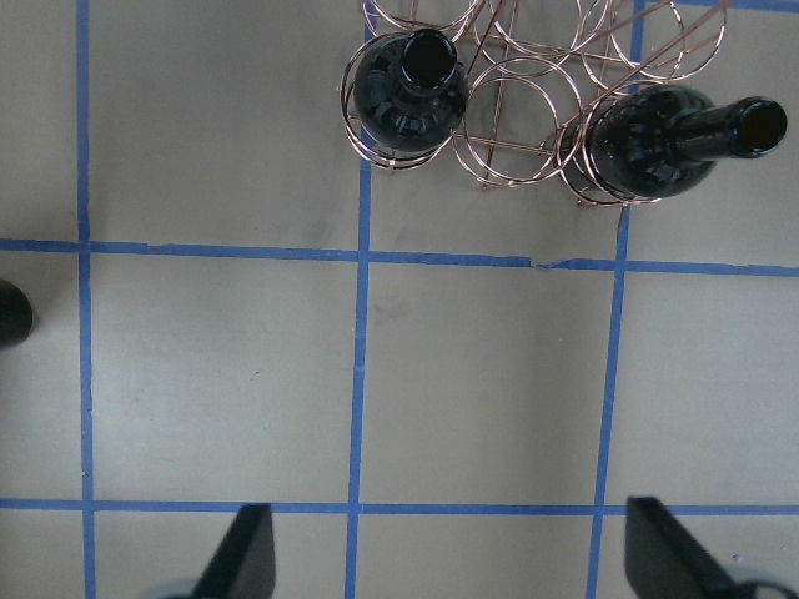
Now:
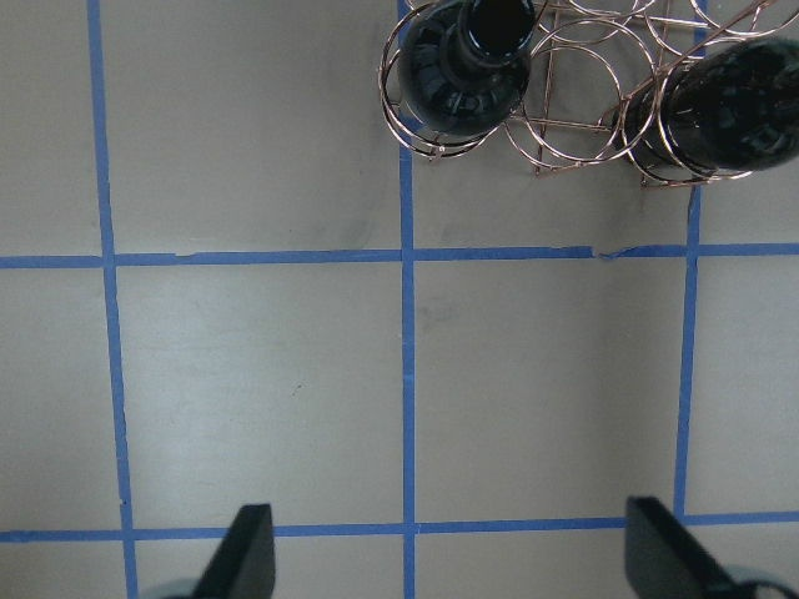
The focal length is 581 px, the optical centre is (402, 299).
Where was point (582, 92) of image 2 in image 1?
[527, 118]
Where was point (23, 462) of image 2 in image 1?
out of view
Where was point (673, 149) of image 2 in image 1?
[595, 175]
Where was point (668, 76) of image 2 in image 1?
[593, 110]
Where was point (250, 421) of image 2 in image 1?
[209, 402]
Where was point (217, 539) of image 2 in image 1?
[173, 513]
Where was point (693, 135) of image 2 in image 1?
[610, 164]
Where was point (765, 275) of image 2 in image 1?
[684, 290]
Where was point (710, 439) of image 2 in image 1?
[630, 437]
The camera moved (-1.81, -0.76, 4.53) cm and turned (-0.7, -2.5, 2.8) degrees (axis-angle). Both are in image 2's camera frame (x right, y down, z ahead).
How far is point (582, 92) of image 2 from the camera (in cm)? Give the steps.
Match in image 1: (527, 118)
Lens distortion: small
With the camera's turn undone = (527, 118) rotated by (0.7, 2.5, -2.8) degrees = (545, 102)
Disparity in x = 545 - 582 = -37 px
Pixels from centre = 545 - 402 = 143 px
Depth = (focal length · move right - pixels from centre · move ahead) / disparity = (581 · (-1.81) - 143 · 4.53) / (-37) = (-1051.61 - 647.79) / (-37) = -1699.4 / (-37) = 45.9 cm
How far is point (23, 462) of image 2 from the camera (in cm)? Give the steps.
Match in image 1: out of view, so can't triangulate
Depth by eye ≈ 49.2 cm
